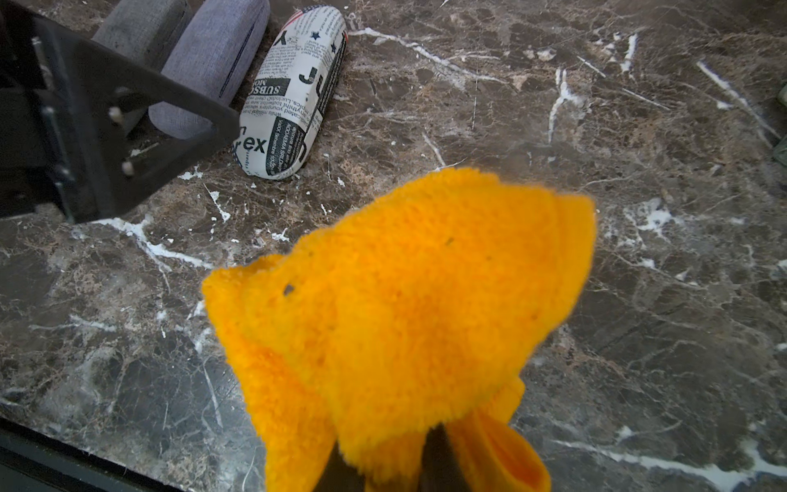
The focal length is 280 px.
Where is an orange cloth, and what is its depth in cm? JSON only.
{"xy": [381, 332], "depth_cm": 6.3}
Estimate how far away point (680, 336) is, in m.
0.194
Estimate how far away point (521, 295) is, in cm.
6.3
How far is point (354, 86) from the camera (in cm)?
26.2
